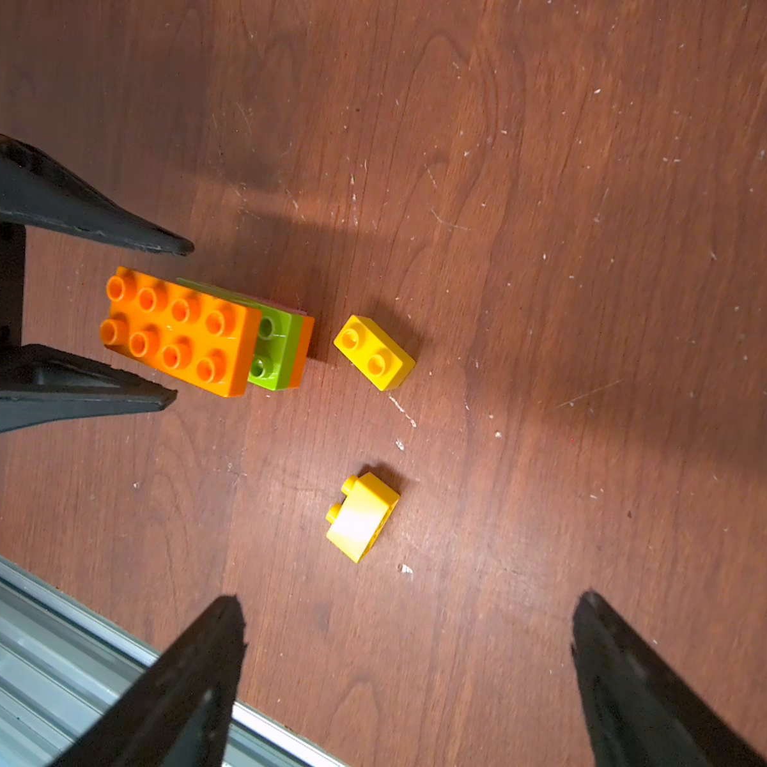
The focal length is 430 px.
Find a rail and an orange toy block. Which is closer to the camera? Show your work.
Rail: at (16, 598), depth: about 30.7 cm
Orange toy block: at (209, 339), depth: about 16.0 cm
Comparison: 16.0 < 30.7
Closer to the camera: orange toy block
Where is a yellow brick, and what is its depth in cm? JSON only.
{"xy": [375, 352], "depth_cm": 18.3}
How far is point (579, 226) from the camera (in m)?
0.173
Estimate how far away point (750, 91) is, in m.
0.154
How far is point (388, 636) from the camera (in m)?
0.209
